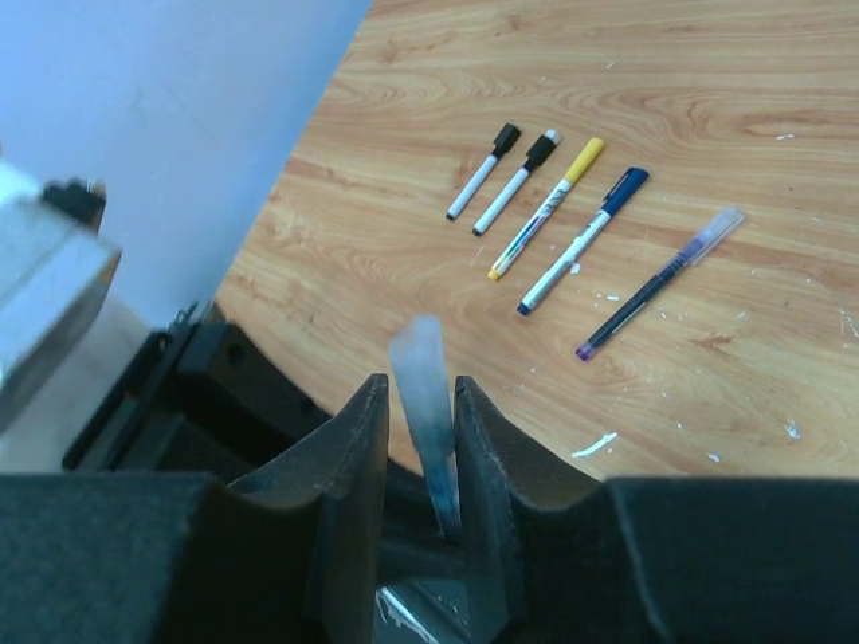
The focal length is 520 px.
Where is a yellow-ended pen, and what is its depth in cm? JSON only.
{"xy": [595, 146], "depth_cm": 41.9}
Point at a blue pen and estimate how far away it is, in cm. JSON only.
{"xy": [634, 177], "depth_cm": 38.8}
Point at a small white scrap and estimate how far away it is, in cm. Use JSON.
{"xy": [607, 439], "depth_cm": 34.5}
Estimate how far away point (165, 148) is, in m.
0.669
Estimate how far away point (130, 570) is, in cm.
3.0
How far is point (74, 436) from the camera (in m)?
0.135
